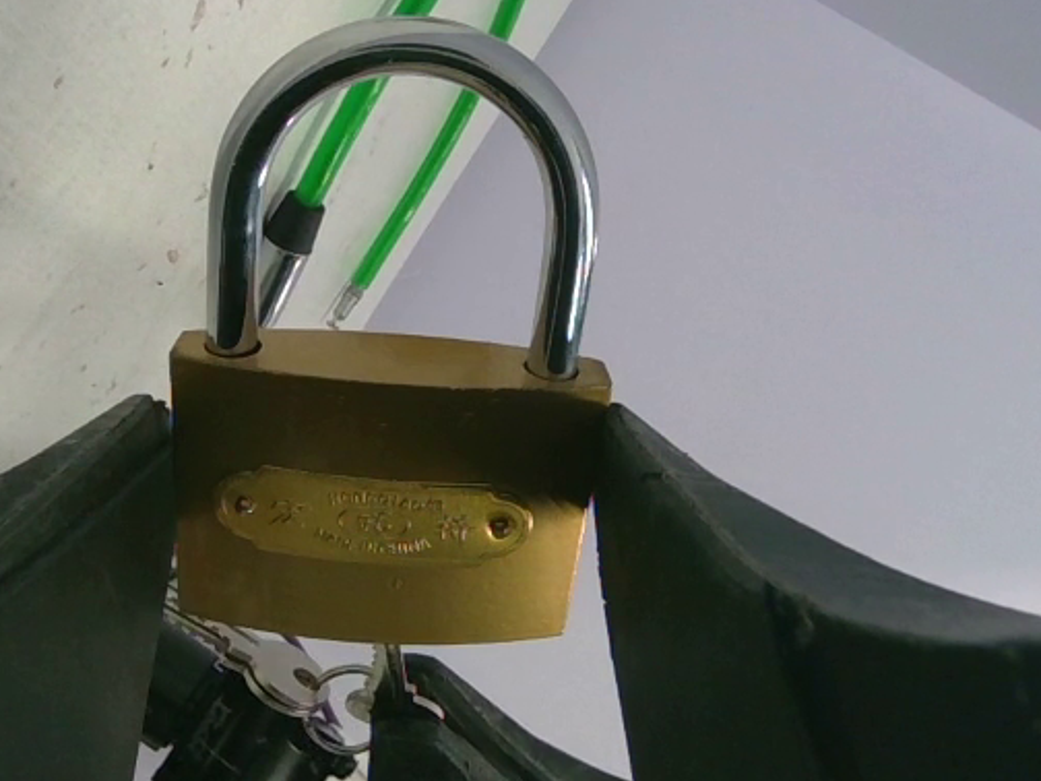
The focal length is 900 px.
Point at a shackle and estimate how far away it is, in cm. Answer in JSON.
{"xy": [370, 48], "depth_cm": 11.9}
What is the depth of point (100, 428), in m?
0.124
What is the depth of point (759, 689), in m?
0.069
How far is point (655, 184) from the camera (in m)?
0.871
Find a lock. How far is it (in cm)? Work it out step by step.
Location: (383, 455)
Edge pixels: (390, 19), (390, 641)
Size in pixels = 641 - 19 = 622 px
Real size: about 9.6 cm
Distance = focal length * real size / size in pixels = 900 * 9.6 / 622 = 13.9 cm
